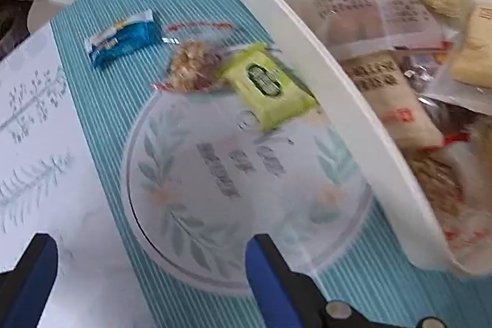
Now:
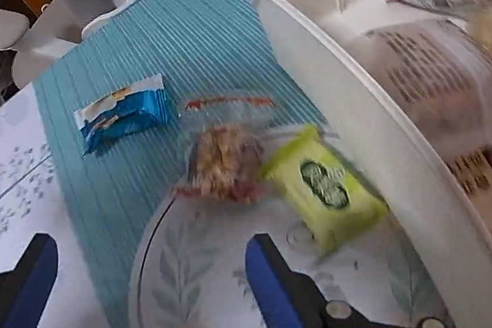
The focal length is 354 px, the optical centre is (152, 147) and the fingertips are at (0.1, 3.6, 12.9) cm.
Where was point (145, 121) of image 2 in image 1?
[138, 44]
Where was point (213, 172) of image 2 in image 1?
[181, 71]
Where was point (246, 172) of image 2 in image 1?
[206, 71]
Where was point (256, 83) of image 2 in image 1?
[220, 13]
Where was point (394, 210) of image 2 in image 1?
[321, 103]
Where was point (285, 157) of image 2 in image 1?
[236, 63]
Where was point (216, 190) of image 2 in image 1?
[183, 83]
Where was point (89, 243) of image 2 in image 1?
[93, 136]
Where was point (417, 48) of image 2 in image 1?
out of view
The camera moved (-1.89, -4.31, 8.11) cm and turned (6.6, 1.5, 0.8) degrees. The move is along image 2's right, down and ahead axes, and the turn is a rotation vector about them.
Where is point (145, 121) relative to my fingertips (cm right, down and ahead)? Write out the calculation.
Same point in image 1: (138, 44)
Lens distortion: too large to triangulate
Depth by eye ≈ 26.8 cm
Right of the camera = (x − centre x) × depth / focal length = (145 − 152) × 26.8 / 354 = -0.5 cm
Down from the camera = (y − centre y) × depth / focal length = (121 − 147) × 26.8 / 354 = -2.0 cm
Offset = (right, down, depth) − fingertips = (-0.5, -2.0, 26.8) − (0.1, 3.6, 12.9) = (-0.6, -5.6, 13.9) cm
Is that point where the fingertips would close? no
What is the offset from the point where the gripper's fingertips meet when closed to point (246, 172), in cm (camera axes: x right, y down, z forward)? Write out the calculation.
Same point in image 1: (206, 71)
Lens distortion: small
Without the rotation = (206, 71) rotated by (-6.6, -1.5, -0.8) degrees = (195, 112)
Disparity in y = 112 − 172 = -60 px
Pixels from centre = 112 − 147 = -35 px
Depth = (focal length × move down − pixels from centre × move ahead) / disparity = (354 × (-4.31) − (-35) × 8.11) / (-60) = (-1525.74 − (-283.85)) / (-60) = -1241.89 / (-60) = 20.7 cm
Right of the camera ≈ 5.7 cm
Down from the camera ≈ 1.5 cm
Offset = (right, down, depth) − fingertips = (5.7, 1.5, 20.7) − (0.1, 3.6, 12.9) = (5.6, -2.1, 7.8) cm
Is that point where the fingertips would close? no
